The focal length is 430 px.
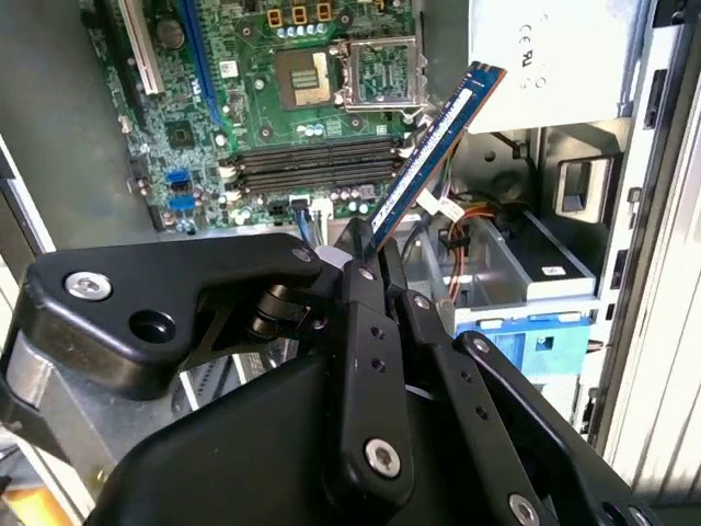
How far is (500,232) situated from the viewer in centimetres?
33.1

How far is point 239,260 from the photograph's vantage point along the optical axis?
9.4 cm

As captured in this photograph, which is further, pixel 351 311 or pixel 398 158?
pixel 398 158

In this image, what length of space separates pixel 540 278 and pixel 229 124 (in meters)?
0.265

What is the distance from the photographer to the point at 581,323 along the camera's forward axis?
26.5 cm

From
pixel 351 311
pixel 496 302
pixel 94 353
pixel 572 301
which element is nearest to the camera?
pixel 94 353

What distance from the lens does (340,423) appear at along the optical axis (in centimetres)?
6.7

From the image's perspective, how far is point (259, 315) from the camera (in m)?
0.103

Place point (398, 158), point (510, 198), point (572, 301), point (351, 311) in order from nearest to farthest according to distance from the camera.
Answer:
point (351, 311) → point (572, 301) → point (398, 158) → point (510, 198)

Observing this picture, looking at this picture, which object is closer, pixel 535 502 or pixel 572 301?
pixel 535 502

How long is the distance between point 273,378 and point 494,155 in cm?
35.2

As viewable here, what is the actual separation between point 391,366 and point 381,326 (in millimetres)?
13

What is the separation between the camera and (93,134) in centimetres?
32.2

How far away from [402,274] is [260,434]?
0.081 metres

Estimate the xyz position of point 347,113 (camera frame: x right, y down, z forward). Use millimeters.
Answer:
(-1, -121, 351)

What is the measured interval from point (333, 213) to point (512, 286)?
0.558 ft

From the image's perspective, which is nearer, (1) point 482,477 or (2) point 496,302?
(1) point 482,477

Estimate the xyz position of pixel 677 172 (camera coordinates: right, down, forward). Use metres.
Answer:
(0.165, -0.045, 0.216)

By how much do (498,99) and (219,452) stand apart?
0.685 feet

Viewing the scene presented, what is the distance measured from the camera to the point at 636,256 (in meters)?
0.242

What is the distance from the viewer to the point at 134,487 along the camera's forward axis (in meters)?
0.051

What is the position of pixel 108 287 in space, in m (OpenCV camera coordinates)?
(-0.039, 0.004, 0.069)

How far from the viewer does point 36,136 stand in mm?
255
